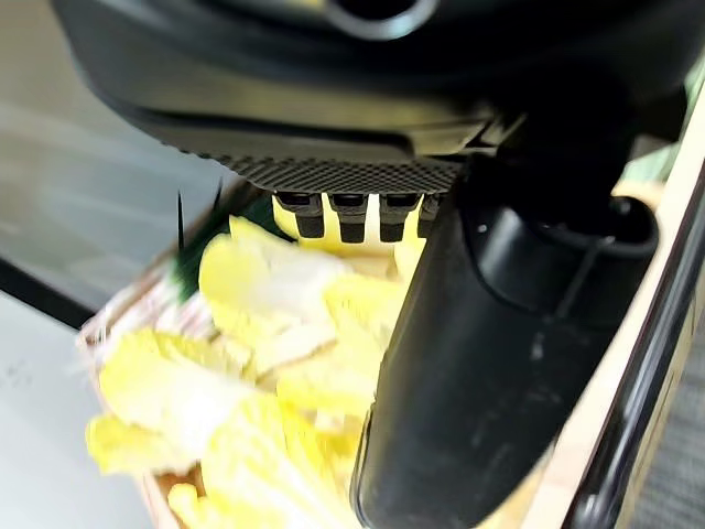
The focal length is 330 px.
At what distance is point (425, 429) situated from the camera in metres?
0.07

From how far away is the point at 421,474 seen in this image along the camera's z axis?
8.1 centimetres

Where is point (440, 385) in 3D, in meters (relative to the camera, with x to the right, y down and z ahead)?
(0.014, 0.021, 0.065)

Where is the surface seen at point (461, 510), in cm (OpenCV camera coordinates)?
(2.3, 5.9, 8.4)

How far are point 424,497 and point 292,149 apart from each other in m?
0.09

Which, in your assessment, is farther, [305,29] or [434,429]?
[434,429]

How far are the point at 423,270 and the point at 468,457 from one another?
0.04m

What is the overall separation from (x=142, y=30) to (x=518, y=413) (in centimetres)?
7.9

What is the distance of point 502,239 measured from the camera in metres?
0.05

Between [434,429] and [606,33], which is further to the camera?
[434,429]

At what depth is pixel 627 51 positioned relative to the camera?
0.130 feet

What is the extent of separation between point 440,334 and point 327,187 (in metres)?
0.06

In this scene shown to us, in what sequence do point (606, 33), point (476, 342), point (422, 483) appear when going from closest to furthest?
point (606, 33), point (476, 342), point (422, 483)

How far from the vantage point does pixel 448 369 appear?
6.2 cm

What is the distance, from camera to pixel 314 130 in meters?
0.06

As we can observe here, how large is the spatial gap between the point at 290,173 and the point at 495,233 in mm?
53

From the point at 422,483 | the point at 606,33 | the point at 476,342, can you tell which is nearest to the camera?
the point at 606,33

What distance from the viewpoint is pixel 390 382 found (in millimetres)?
75

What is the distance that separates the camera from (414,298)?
0.07m

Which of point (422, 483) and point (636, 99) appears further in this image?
point (422, 483)

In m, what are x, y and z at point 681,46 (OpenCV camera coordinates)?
(0.039, -0.029, 0.041)

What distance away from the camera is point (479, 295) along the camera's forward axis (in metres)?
0.05
